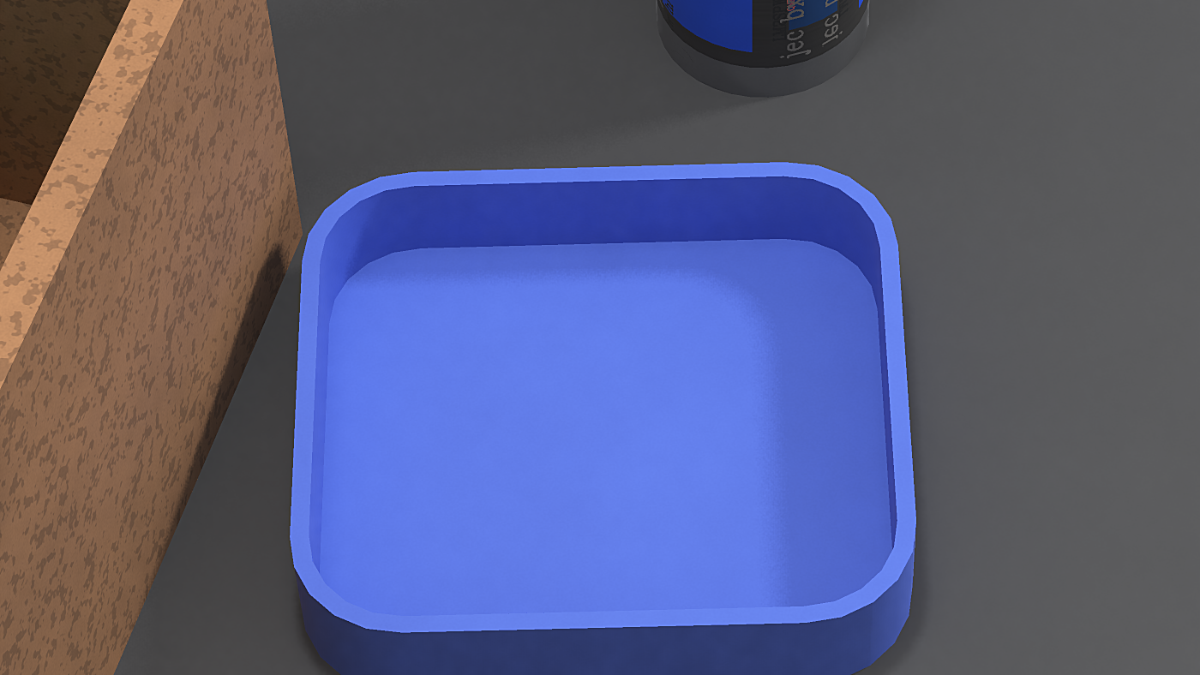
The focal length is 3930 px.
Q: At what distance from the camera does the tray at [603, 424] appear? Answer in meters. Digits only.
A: 1.187
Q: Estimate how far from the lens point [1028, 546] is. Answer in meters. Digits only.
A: 1.161
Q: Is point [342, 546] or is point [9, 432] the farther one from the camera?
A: point [342, 546]
